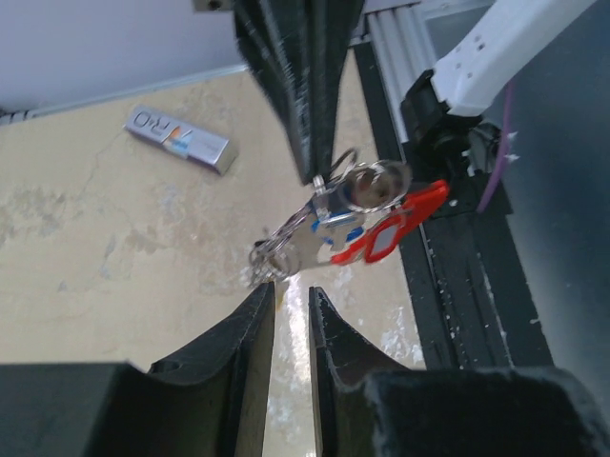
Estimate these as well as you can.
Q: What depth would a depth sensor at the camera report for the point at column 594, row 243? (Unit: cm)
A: about 48.6 cm
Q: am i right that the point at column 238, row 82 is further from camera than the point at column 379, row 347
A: yes
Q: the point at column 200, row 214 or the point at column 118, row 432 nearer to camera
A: the point at column 118, row 432
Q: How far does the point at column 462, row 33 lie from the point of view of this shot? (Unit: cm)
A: about 62.0 cm
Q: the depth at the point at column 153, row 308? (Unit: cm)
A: about 54.8 cm
